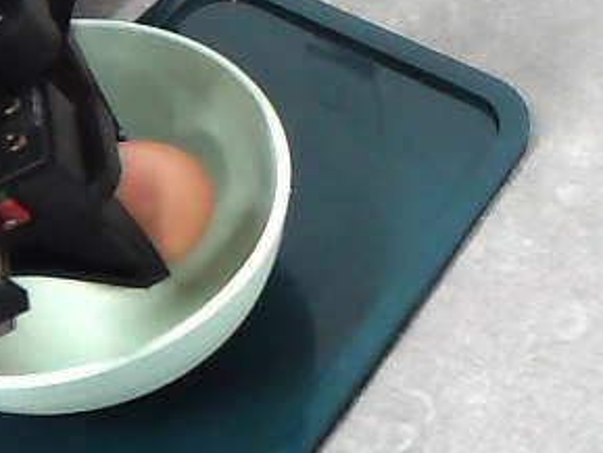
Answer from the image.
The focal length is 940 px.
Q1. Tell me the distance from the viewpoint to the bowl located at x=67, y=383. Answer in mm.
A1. approximately 249 millimeters

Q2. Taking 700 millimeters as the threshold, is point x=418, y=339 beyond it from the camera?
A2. no

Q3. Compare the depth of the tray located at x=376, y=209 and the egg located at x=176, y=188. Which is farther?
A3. the tray

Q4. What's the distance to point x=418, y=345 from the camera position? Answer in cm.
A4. approximately 31.4 centimeters

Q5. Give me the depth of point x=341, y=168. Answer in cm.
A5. approximately 35.8 centimeters

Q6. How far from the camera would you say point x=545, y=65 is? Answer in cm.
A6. approximately 38.9 centimeters

